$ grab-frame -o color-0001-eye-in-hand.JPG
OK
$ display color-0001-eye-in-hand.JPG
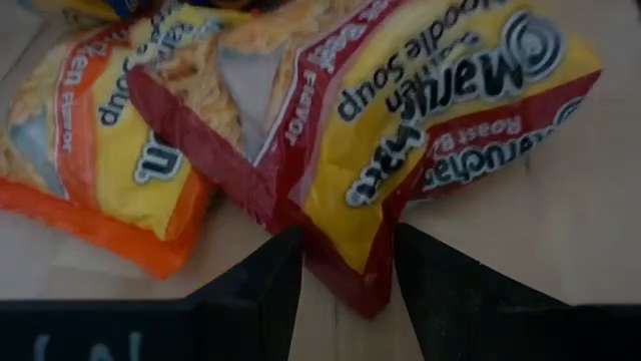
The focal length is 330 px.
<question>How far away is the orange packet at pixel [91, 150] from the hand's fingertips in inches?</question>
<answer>It's 4.0 inches.</answer>
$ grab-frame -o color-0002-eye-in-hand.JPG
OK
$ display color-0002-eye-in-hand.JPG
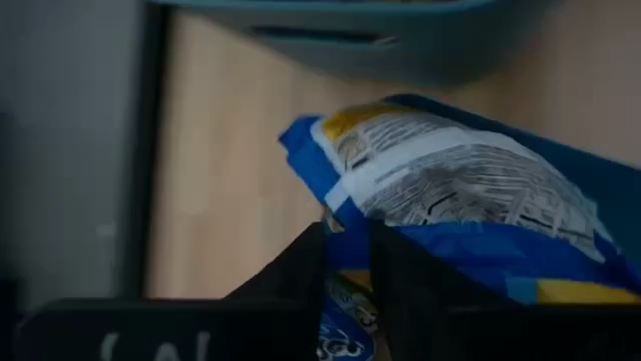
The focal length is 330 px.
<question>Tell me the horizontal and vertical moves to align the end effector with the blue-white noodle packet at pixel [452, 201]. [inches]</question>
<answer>Go 1.2 inches right and 0.6 inches up.</answer>
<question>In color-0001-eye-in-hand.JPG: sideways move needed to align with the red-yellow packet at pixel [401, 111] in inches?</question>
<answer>0.5 inches right, approximately.</answer>
